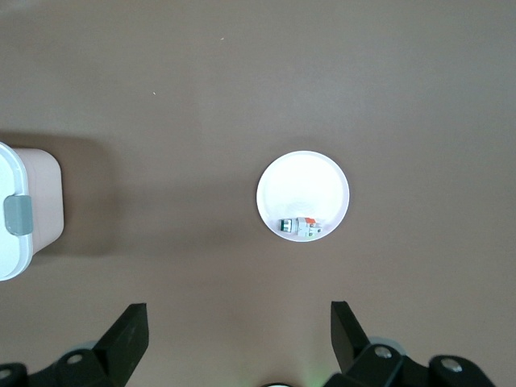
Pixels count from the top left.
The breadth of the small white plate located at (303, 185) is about 18.5 cm.
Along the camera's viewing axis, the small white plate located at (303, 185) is 63.3 cm out.
